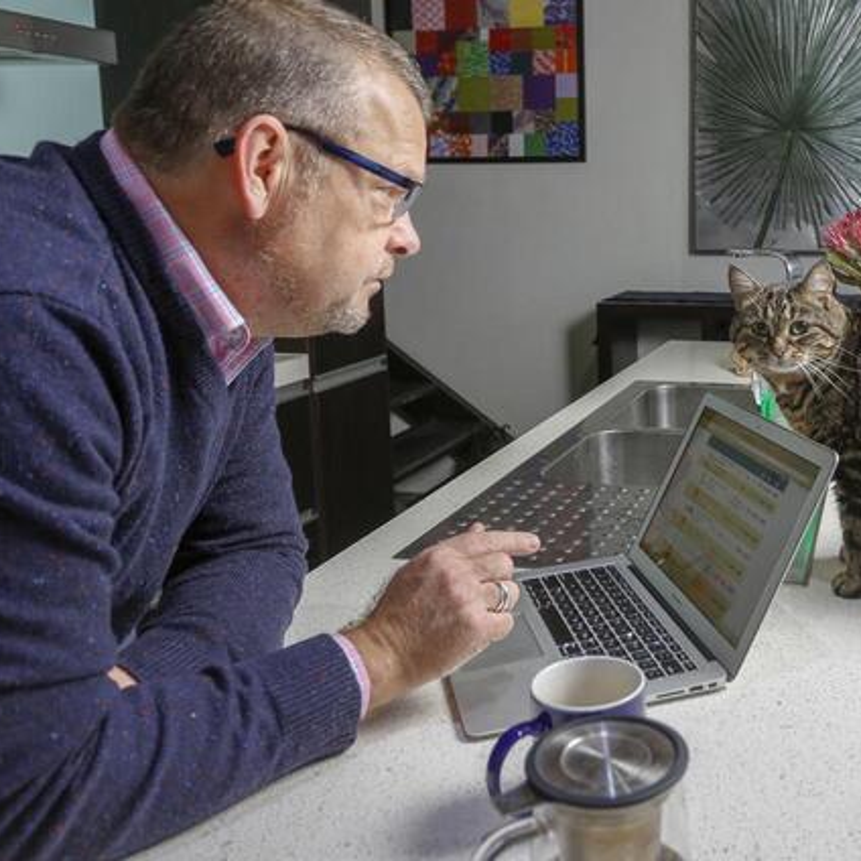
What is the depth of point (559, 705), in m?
0.855
